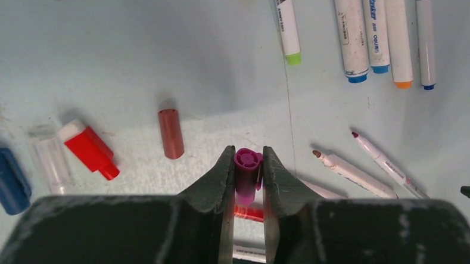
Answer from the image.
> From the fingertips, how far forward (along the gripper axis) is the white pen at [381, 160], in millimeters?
About 36 millimeters.
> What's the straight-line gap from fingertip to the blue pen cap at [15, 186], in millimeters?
About 136 millimeters.
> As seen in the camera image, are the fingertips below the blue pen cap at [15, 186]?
Nope.
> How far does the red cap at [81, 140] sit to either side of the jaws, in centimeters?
Left: 9.5 centimeters.
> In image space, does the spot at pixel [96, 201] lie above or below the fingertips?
Below.
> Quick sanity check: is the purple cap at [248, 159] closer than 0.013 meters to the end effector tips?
Nope.
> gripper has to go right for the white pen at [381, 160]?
Yep.
